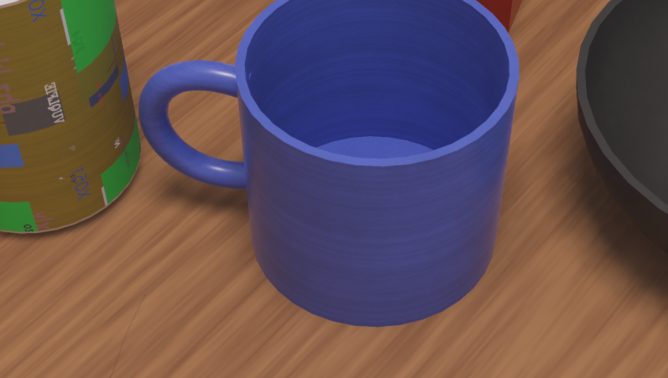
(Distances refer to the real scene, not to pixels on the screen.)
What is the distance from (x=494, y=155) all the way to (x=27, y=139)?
0.151 m

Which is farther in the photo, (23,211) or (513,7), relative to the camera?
(513,7)

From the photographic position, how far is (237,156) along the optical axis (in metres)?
0.458

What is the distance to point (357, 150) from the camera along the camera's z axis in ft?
1.490

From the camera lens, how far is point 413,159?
348mm

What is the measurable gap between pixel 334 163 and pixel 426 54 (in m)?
0.089

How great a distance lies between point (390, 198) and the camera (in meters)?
0.357

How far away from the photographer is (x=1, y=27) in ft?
1.179

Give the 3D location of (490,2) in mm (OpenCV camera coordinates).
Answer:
(63, -76, 491)

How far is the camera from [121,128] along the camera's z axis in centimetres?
42.5

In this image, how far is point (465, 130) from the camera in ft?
1.417

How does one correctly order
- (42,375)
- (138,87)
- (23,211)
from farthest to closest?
(138,87), (23,211), (42,375)

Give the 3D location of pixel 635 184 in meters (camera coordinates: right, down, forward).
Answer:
(0.094, -0.001, 0.376)

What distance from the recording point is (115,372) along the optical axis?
0.395 m

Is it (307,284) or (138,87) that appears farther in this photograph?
(138,87)

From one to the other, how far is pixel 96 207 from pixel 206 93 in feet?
0.244

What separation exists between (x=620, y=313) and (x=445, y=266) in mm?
65

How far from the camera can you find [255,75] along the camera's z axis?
0.396m

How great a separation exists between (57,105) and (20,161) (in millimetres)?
25

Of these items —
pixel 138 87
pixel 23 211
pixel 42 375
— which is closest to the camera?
pixel 42 375

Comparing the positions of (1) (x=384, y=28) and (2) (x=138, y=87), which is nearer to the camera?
(1) (x=384, y=28)

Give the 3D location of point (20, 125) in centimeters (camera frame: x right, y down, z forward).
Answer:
(-10.1, -2.0, 38.9)

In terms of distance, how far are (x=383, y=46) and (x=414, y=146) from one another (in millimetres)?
48
